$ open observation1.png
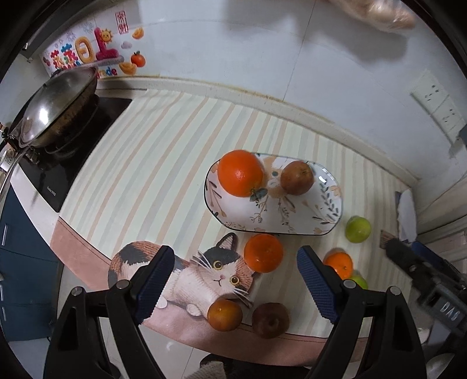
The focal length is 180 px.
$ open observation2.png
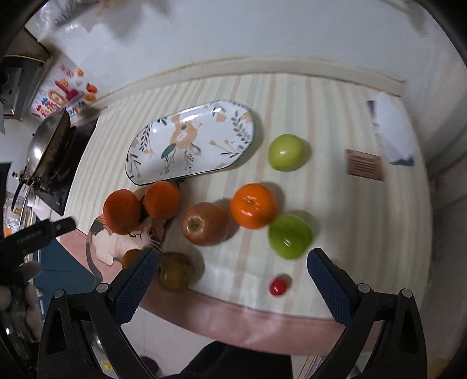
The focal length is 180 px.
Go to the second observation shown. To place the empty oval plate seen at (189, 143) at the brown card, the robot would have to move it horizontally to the right in the image.
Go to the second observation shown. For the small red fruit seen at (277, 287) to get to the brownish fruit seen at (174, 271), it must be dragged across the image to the left.
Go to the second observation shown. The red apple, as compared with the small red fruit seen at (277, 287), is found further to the left in the image.
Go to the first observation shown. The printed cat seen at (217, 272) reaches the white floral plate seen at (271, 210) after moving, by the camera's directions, 96 millimeters right, 104 millimeters up and 40 millimeters forward.
